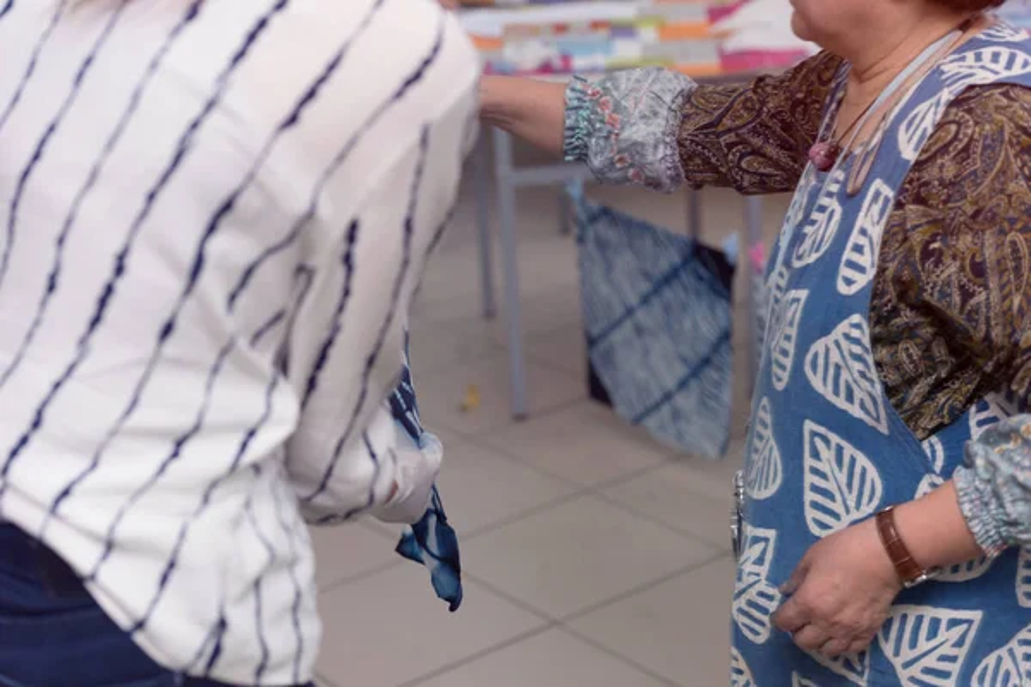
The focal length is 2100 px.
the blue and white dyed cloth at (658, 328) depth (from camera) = 13.4 ft
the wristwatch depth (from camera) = 6.2 ft
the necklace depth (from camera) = 6.4 ft
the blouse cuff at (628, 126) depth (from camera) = 7.4 ft
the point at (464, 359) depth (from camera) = 15.7 ft
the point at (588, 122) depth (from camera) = 7.5 ft
